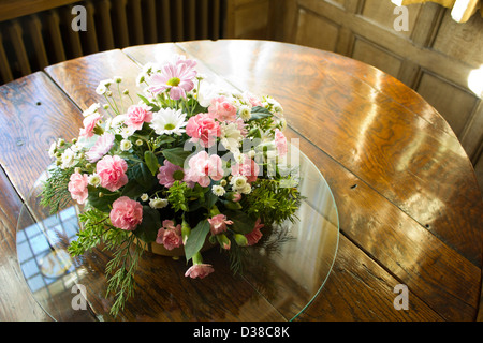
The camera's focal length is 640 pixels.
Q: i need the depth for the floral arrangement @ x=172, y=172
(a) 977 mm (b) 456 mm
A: a
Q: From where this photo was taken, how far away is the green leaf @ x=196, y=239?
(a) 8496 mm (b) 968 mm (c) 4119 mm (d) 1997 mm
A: b
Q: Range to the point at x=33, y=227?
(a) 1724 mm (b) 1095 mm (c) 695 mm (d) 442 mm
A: b
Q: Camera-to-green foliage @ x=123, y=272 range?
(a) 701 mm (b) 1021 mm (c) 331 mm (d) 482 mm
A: b
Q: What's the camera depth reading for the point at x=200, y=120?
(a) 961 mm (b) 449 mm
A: a
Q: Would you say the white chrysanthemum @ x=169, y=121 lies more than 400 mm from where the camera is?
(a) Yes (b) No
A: a
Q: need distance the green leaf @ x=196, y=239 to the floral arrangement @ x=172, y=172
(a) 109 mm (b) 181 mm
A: a
